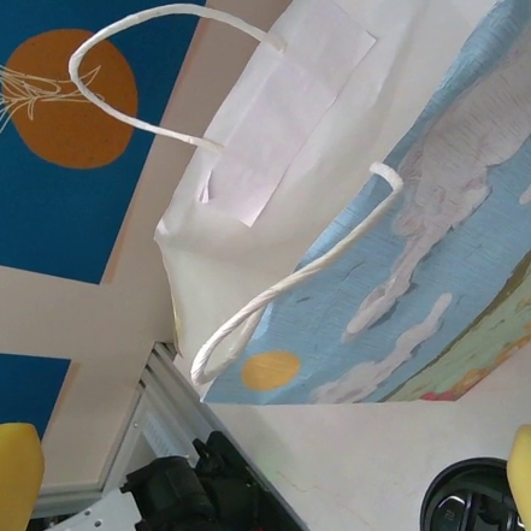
If the lid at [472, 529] were shoved to the right across the picture, would it head toward the edge or the middle?

the edge

If I poke the bag at [406, 261] on its left side, will it slide toward the centre of the photo?

no

